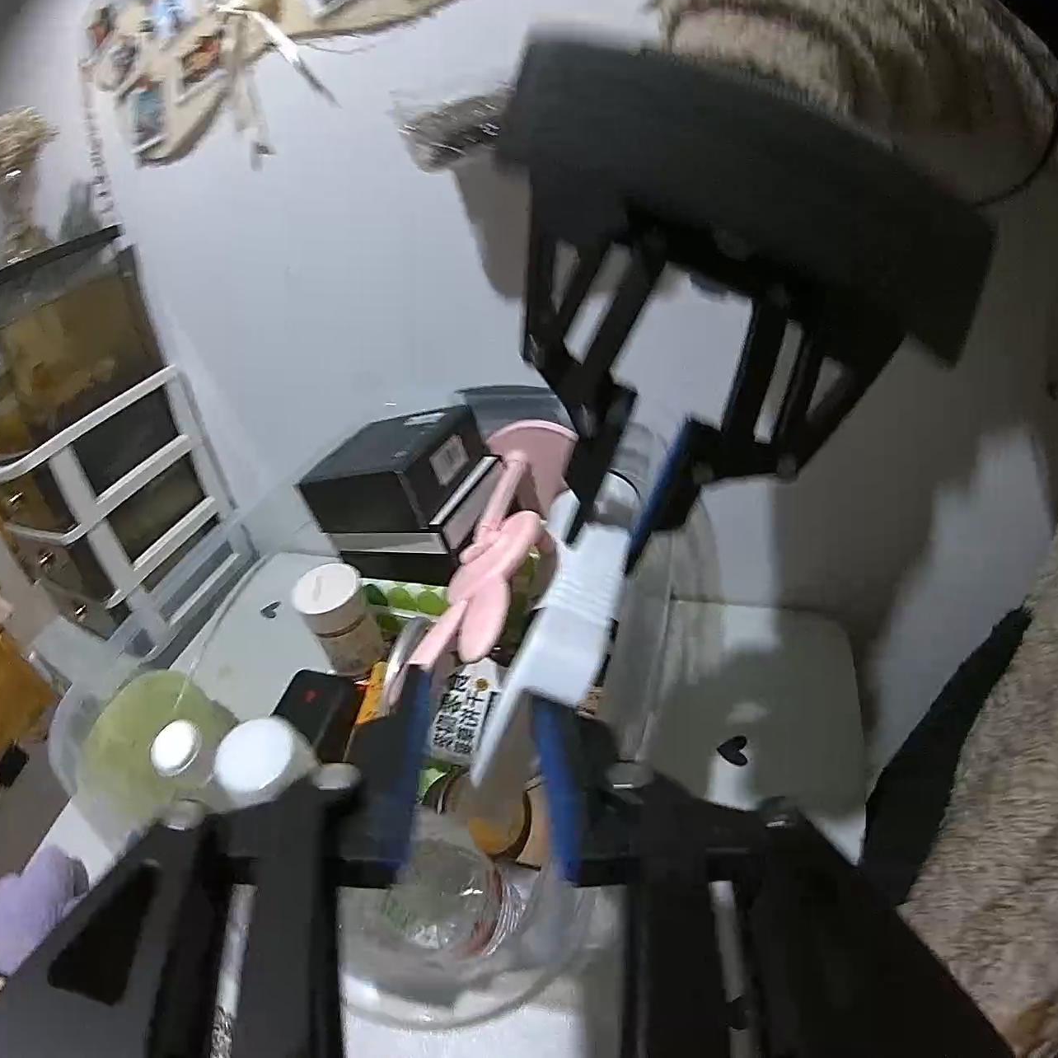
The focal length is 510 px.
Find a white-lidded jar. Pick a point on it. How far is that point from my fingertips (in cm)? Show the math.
Where the fingertips would meet: pixel (476, 681), depth ≈ 13.1 cm
White-lidded jar: pixel (328, 595), depth ≈ 32.4 cm
Forward = object depth − fingertip depth = 32.4 − 13.1 = 19.3 cm
Right of the fingertips ≈ -9.8 cm
Down from the fingertips ≈ -0.4 cm
Straight-line distance = √(forward² + right² + down²) = √(19.3² + (-9.8)² + (-0.4)²) = 21.6 cm
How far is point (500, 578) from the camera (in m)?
0.257
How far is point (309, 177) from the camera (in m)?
0.306
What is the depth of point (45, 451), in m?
0.346
